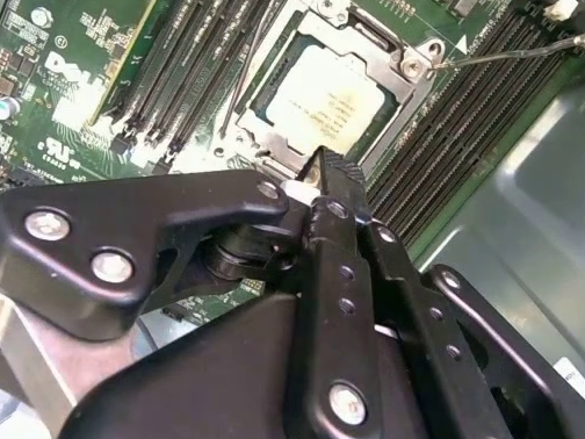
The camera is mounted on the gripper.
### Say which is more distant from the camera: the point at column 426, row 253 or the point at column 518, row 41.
It would be the point at column 426, row 253.

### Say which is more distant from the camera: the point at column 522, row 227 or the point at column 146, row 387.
It would be the point at column 522, row 227.

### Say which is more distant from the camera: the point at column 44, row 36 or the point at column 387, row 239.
It would be the point at column 44, row 36.

